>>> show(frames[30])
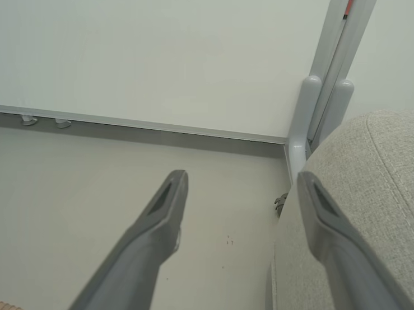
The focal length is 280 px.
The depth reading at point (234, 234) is 51 cm.
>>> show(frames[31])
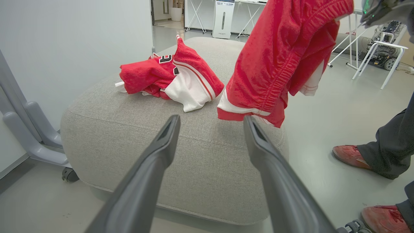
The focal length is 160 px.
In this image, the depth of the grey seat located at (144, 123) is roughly 32 cm.
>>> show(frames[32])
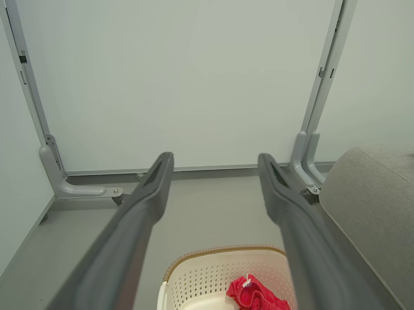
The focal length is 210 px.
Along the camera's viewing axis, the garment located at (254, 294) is 47 cm out.
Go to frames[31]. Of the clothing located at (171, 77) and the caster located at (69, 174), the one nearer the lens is the clothing.
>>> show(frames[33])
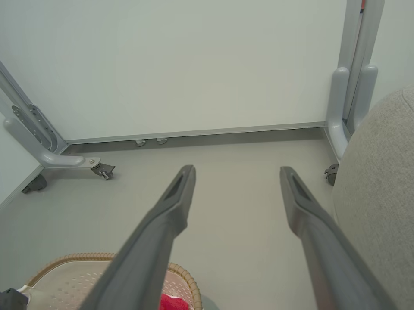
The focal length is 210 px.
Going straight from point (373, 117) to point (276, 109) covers 36 cm.
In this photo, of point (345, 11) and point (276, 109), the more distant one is point (276, 109).
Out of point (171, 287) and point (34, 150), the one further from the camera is point (34, 150).
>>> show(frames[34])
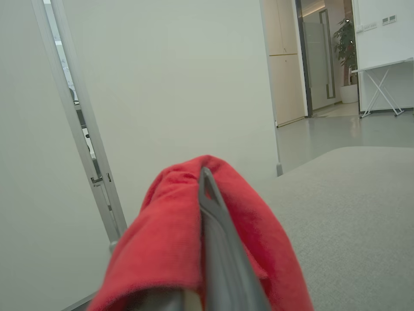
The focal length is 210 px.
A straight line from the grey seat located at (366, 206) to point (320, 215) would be 11 cm long.
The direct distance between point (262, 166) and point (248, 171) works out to 11 cm.
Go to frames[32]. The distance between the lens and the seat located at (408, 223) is 41 cm.
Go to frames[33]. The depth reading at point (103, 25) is 54 cm.
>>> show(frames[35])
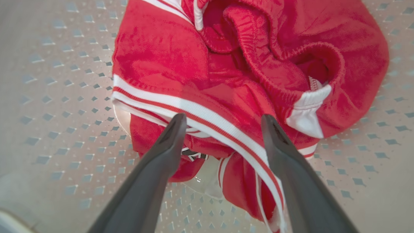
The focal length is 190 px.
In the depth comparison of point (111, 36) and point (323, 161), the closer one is point (111, 36).
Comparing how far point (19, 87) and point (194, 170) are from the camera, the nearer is point (19, 87).
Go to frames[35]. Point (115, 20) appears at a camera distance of 14 cm.
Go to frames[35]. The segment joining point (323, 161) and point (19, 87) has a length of 23 cm.
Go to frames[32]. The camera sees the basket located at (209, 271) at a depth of 49 cm.
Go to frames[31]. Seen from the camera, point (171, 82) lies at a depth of 33 cm.
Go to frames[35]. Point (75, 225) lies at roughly 11 cm from the camera.
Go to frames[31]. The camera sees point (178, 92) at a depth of 32 cm.
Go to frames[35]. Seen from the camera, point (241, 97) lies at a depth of 14 cm.
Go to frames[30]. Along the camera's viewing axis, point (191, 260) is 47 cm out.
